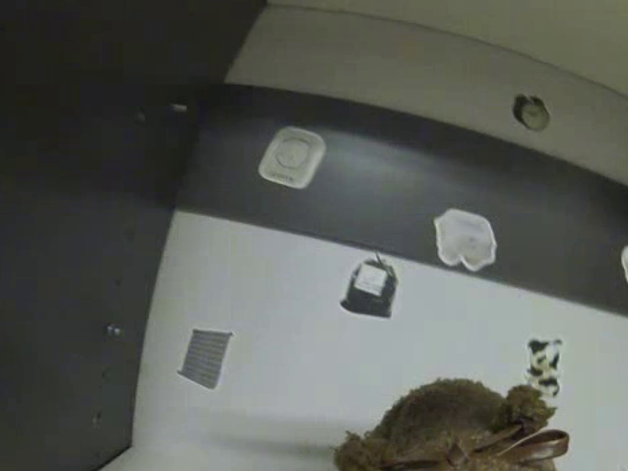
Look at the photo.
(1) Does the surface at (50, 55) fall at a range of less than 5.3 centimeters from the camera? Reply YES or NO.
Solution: NO
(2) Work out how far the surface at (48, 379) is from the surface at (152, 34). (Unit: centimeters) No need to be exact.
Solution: I'd say 20 centimeters.
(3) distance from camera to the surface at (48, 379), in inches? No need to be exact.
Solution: Roughly 7 inches.
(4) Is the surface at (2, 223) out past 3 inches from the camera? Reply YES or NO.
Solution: YES
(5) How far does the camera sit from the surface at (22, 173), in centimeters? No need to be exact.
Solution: It's 14 centimeters away.
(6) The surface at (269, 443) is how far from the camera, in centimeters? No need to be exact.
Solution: It's about 27 centimeters away.
